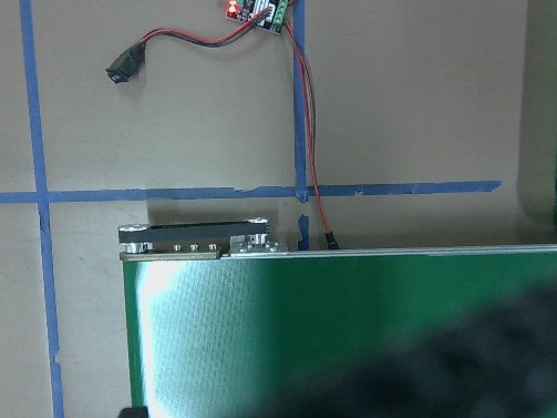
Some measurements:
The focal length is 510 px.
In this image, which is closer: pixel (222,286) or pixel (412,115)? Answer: Pixel (222,286)
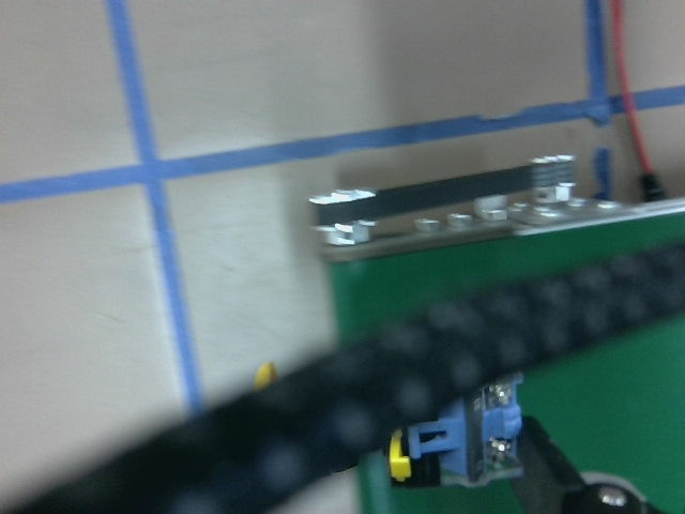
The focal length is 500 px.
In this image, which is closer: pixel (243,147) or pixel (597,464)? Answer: Pixel (597,464)
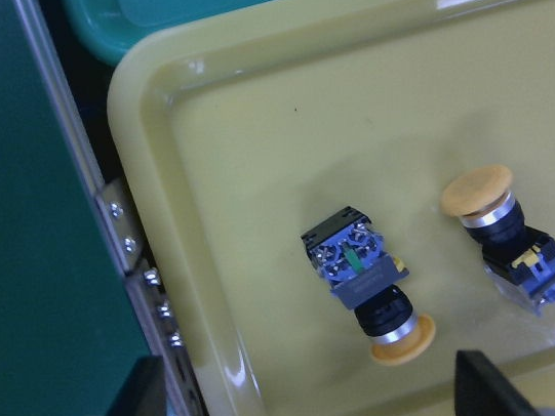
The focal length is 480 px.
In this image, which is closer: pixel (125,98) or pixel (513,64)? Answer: Pixel (125,98)
